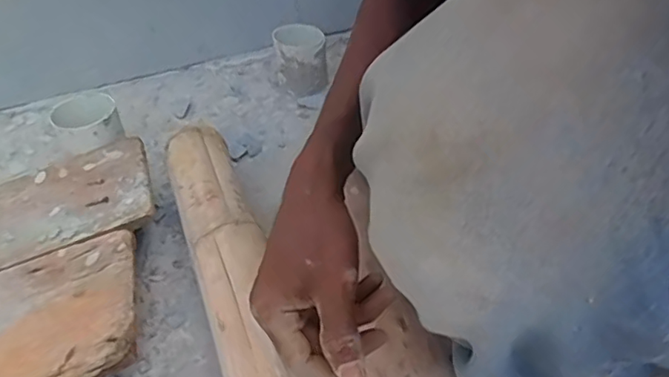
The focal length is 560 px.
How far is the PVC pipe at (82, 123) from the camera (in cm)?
78.1
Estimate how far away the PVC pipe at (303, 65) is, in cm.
97.7
